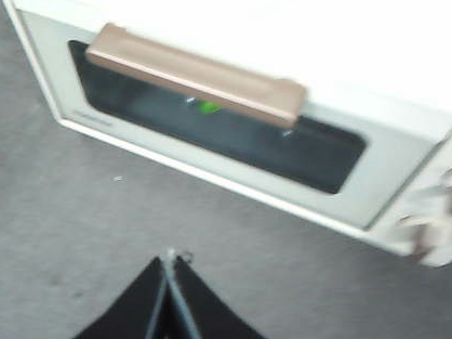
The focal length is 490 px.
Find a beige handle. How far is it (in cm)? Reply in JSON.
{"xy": [273, 100], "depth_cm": 27.4}
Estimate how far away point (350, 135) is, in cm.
30.5
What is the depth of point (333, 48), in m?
0.272
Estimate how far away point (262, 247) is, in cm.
43.0
